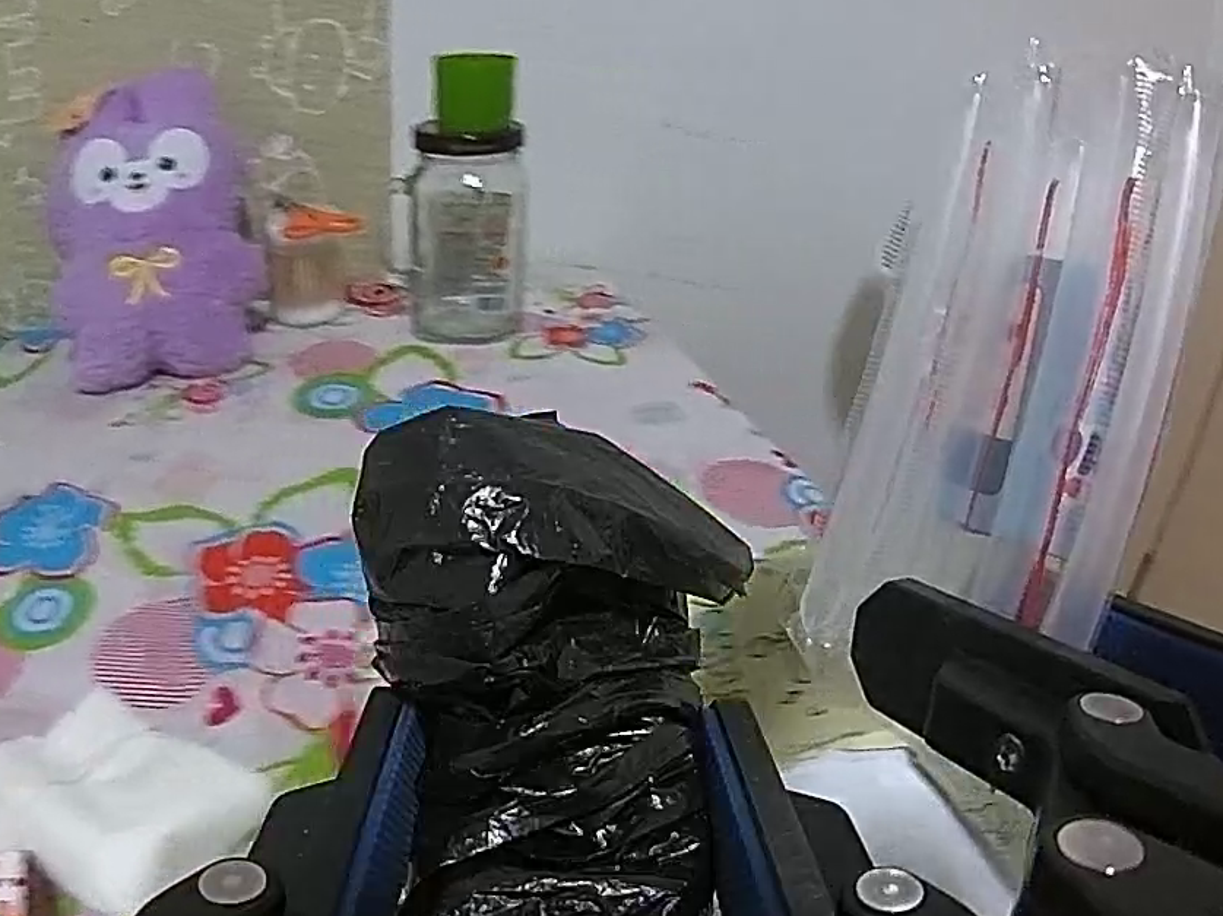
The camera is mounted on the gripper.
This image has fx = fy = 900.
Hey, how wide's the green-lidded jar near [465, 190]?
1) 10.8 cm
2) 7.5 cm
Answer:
2) 7.5 cm
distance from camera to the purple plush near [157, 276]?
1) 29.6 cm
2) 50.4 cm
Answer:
2) 50.4 cm
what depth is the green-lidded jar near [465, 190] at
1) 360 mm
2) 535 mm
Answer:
2) 535 mm
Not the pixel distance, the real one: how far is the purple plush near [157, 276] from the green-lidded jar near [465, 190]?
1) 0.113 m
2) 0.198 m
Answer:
2) 0.198 m
